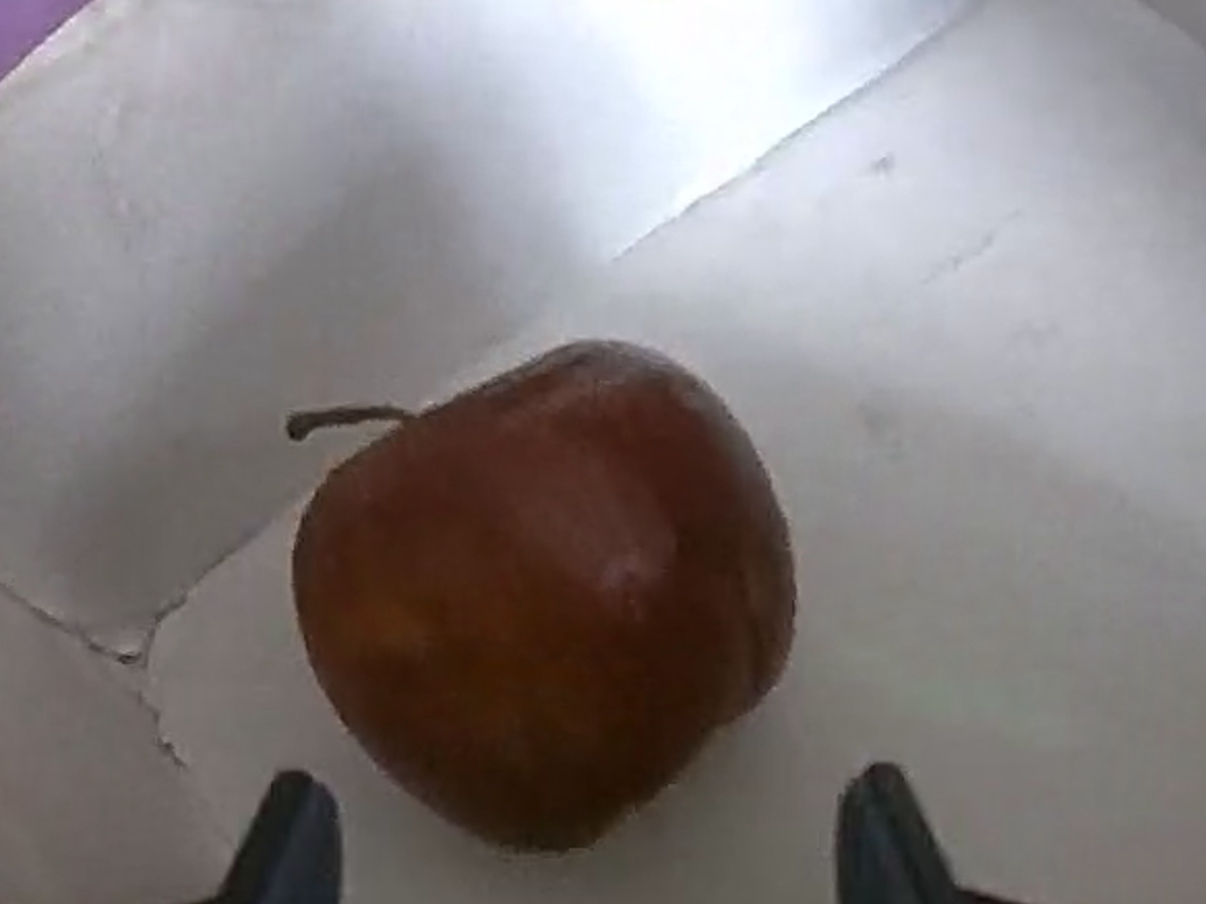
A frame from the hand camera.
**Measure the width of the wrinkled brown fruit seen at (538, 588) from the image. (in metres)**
0.060 m

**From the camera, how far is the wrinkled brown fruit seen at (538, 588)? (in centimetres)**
14.0 cm

